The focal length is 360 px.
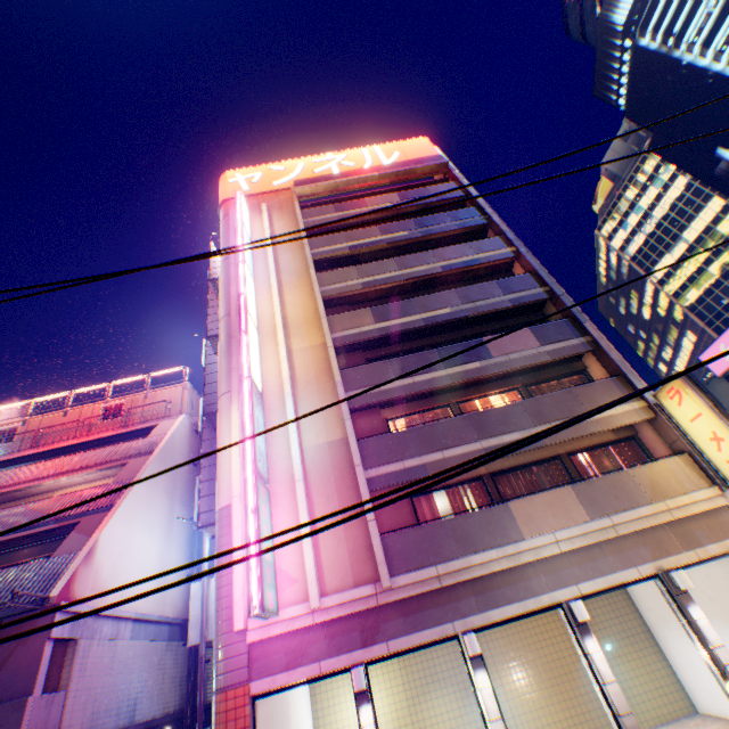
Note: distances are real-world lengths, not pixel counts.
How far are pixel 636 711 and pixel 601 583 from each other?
8.74 meters

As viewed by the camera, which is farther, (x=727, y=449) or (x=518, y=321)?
(x=518, y=321)

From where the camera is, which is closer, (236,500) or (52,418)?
(236,500)

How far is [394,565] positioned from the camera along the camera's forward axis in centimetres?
1016

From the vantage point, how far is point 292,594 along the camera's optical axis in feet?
33.0

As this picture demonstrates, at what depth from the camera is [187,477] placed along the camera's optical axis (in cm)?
1858

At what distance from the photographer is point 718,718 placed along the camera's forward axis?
12.3 metres

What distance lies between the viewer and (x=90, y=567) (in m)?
11.0

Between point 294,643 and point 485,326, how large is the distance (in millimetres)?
14059

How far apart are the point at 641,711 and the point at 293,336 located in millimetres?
19573

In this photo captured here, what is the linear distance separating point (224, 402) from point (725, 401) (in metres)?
25.9

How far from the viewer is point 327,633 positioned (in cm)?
950

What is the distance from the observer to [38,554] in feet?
43.7

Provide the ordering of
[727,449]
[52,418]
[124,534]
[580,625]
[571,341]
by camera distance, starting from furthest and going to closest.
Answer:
1. [52,418]
2. [571,341]
3. [124,534]
4. [727,449]
5. [580,625]

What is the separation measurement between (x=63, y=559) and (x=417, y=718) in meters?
13.7

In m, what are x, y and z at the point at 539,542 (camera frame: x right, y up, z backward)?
(4.92, -5.02, -10.27)

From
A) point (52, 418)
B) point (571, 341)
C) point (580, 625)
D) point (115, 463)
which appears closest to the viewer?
point (580, 625)

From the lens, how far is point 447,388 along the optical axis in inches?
592

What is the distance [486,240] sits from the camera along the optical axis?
18969 mm

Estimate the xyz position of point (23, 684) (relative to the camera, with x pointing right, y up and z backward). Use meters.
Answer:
(-8.12, -7.60, -8.67)

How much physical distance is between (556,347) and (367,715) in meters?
13.0

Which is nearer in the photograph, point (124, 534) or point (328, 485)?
point (328, 485)

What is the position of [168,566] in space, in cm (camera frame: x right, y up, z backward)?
(-812, -835, -1506)
